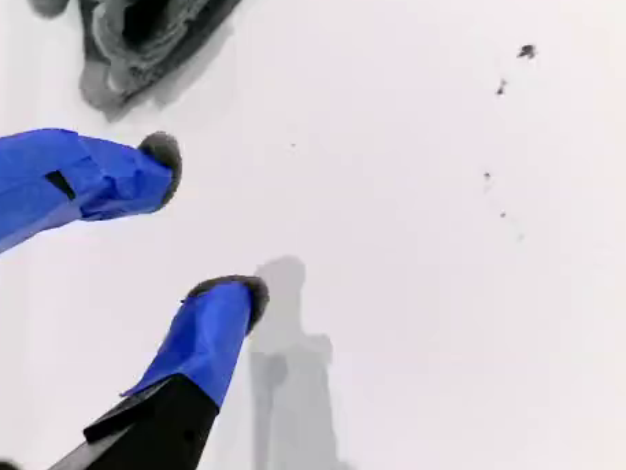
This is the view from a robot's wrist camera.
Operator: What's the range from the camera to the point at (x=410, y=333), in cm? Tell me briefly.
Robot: About 13.2 centimetres from the camera.
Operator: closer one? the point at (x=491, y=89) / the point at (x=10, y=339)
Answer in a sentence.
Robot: The closer one is the point at (x=491, y=89).
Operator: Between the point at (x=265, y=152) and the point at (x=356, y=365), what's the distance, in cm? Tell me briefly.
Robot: ~6.6 centimetres
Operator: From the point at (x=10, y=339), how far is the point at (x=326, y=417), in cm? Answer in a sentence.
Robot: The distance is about 13.8 centimetres.
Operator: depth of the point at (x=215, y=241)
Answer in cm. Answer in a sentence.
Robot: The camera is 17.3 centimetres from the point at (x=215, y=241).
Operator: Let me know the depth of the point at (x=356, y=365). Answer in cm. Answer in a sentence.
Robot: It's about 13.7 centimetres away.
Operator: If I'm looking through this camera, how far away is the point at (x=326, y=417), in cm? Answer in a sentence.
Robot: Its depth is about 13.8 centimetres.
